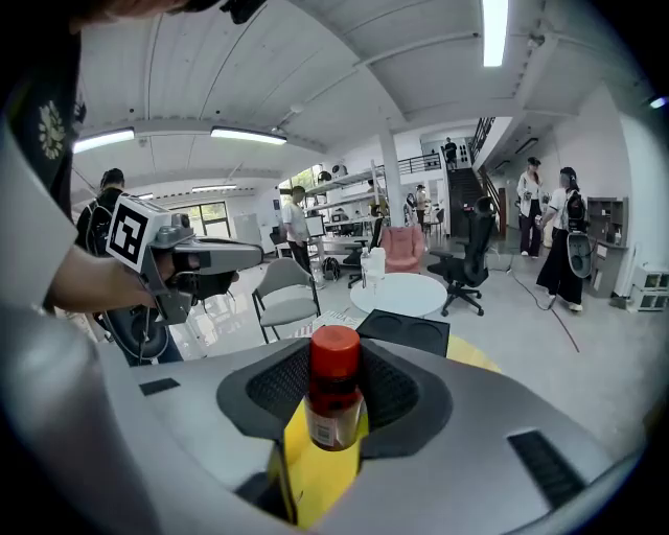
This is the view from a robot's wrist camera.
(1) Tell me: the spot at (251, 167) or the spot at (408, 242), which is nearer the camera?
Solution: The spot at (408, 242)
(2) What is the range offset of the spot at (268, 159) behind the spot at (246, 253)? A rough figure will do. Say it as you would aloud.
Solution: Three hundred twenty-five centimetres
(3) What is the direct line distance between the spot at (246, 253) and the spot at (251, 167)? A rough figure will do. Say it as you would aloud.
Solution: Four hundred ninety centimetres
